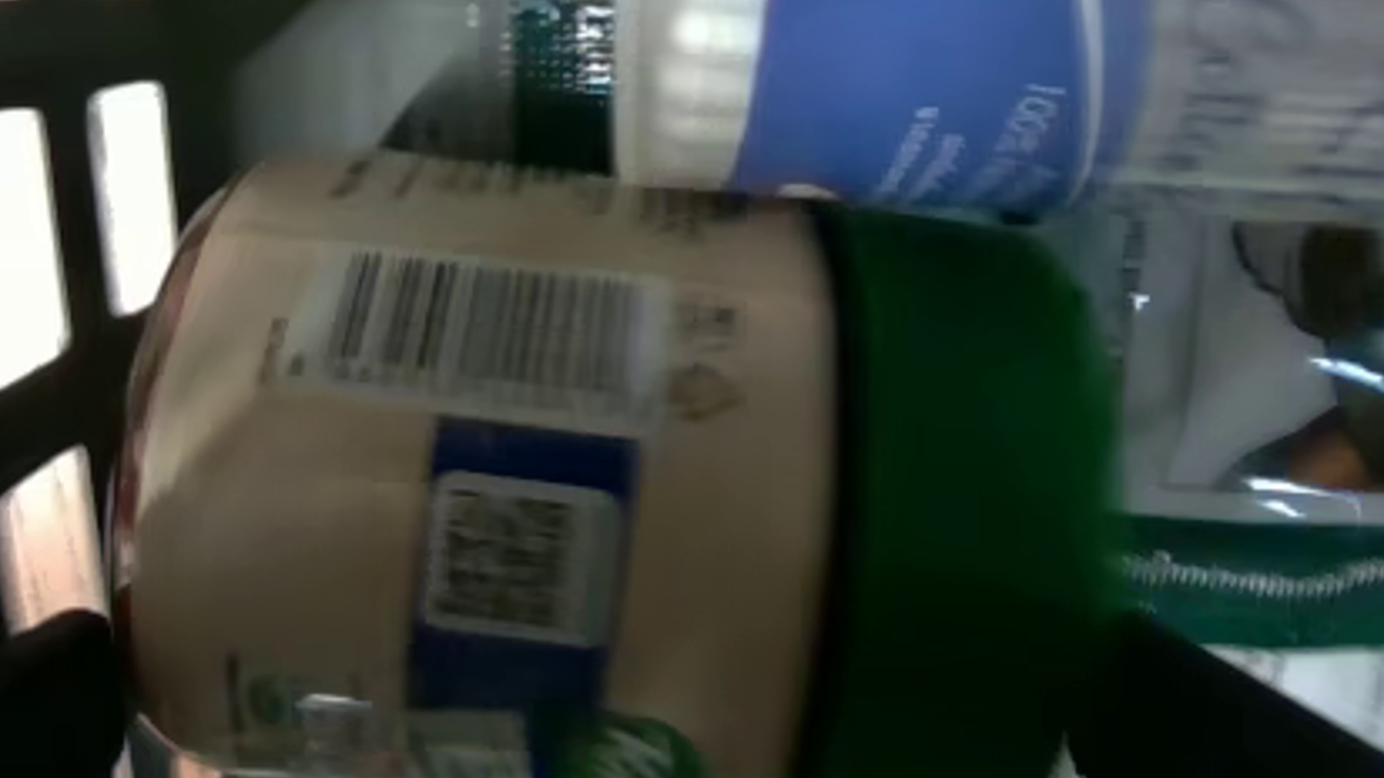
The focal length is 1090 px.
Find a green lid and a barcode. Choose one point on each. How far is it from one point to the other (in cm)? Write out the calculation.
Green lid: pixel (970, 601), depth: about 9.0 cm
Barcode: pixel (494, 333), depth: about 9.3 cm
Difference in the image plane: about 4.5 cm
Depth difference = 9.3 - 9.0 = 0.3 cm
Distance = sqrt(difference in the image plane^2 + depth difference^2) = sqrt(4.5^2 + 0.3^2) = 4.5 cm
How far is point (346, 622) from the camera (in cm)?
9.0
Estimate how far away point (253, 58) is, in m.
0.138
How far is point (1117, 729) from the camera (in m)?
0.089
